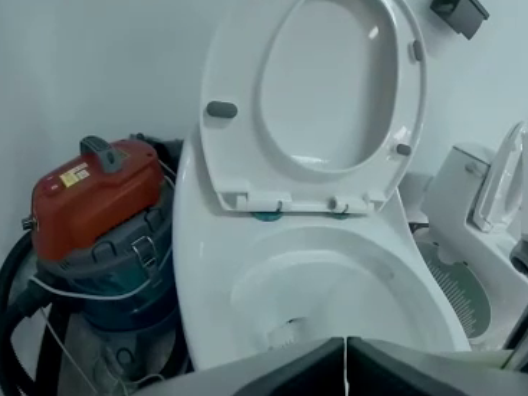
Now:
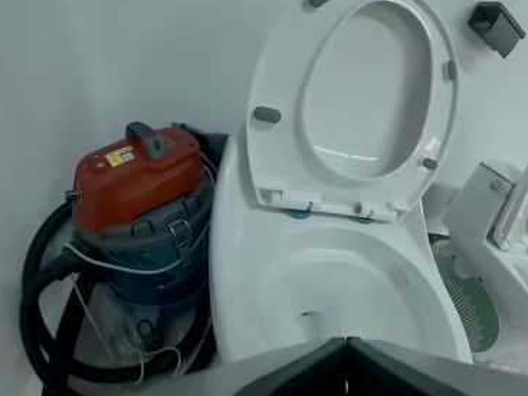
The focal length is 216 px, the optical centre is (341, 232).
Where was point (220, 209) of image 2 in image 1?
[181, 219]
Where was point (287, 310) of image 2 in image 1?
[268, 319]
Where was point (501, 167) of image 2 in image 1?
[474, 149]
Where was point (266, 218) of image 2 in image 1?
[234, 223]
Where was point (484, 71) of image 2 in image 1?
[449, 54]
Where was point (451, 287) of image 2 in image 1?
[437, 274]
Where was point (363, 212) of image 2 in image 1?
[338, 207]
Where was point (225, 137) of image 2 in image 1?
[181, 142]
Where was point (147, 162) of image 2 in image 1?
[102, 177]
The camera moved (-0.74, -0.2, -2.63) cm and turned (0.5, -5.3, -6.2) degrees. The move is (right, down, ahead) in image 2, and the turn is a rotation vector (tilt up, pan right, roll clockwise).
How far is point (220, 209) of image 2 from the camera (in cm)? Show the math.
Match in image 1: (181, 219)
Lens distortion: too large to triangulate
Depth by eye ≈ 27.8 cm
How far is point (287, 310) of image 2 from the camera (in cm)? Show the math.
Match in image 1: (268, 319)
Lens distortion: too large to triangulate
Depth by eye ≈ 41.8 cm
